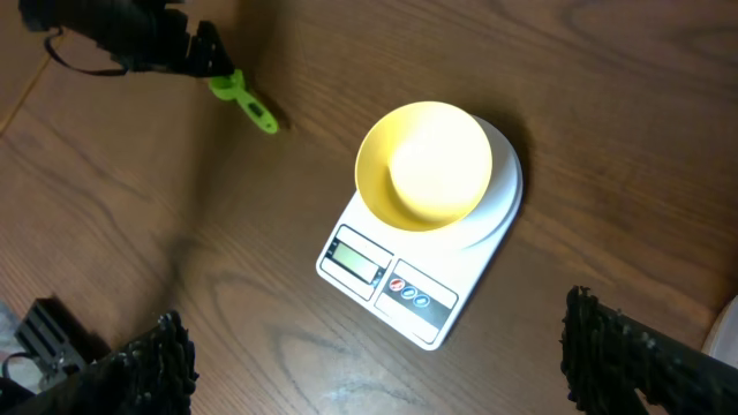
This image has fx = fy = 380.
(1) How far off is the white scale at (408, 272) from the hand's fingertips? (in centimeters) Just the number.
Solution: 27.6
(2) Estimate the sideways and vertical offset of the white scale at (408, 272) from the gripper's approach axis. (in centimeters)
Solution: 4.1 right and 14.0 down
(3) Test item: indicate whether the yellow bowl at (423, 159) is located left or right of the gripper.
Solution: right
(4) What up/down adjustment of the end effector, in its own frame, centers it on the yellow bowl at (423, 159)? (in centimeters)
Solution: 4.0 down
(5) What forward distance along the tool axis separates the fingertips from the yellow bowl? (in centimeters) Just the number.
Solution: 28.0
